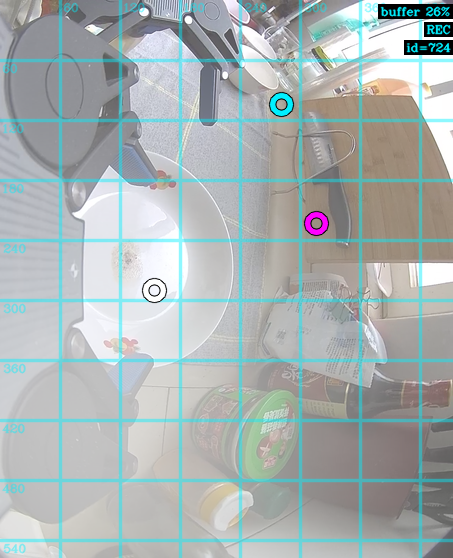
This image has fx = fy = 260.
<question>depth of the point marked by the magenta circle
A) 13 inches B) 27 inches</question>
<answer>A) 13 inches</answer>
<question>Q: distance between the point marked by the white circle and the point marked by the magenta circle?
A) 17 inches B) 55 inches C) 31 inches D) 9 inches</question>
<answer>D) 9 inches</answer>
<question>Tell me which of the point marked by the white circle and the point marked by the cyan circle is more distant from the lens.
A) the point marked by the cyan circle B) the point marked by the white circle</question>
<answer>A) the point marked by the cyan circle</answer>
